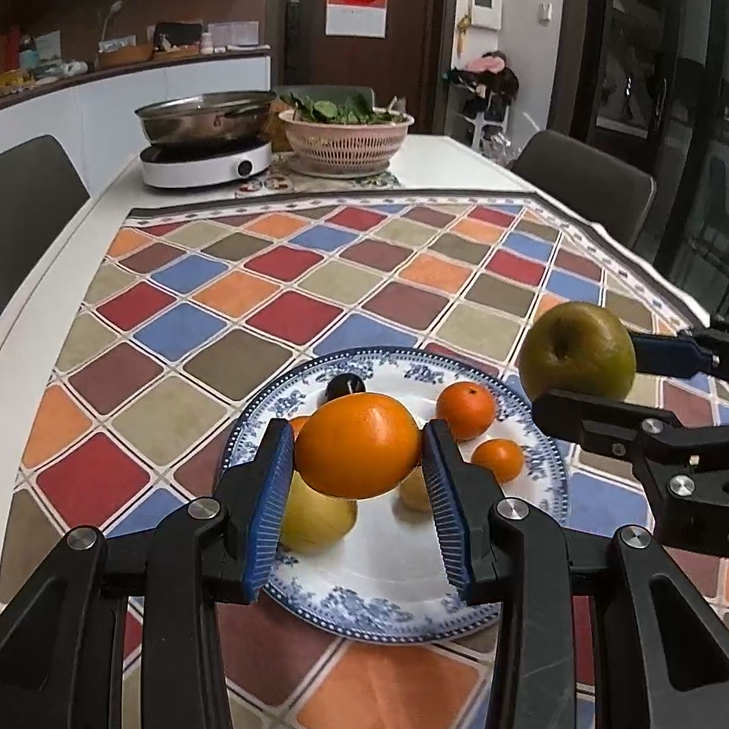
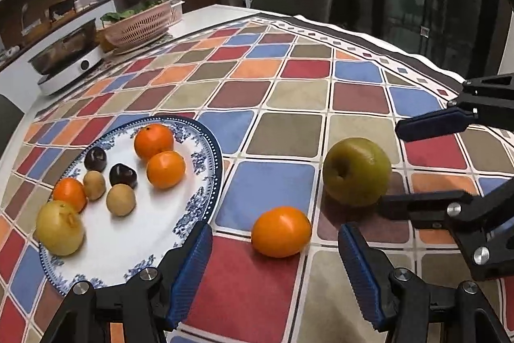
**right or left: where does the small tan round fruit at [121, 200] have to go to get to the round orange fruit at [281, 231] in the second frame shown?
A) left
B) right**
B

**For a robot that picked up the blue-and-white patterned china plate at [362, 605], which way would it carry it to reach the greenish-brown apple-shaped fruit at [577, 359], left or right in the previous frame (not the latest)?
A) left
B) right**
B

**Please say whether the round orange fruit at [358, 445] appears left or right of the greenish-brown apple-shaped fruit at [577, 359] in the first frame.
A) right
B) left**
B

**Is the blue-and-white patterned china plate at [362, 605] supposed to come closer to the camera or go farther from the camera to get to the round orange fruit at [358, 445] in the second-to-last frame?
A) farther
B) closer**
B

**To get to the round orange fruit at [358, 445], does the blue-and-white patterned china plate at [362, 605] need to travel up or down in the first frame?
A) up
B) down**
A

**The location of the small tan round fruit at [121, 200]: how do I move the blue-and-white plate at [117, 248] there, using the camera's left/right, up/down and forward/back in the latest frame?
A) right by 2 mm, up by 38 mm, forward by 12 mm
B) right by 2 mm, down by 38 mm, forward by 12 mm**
A

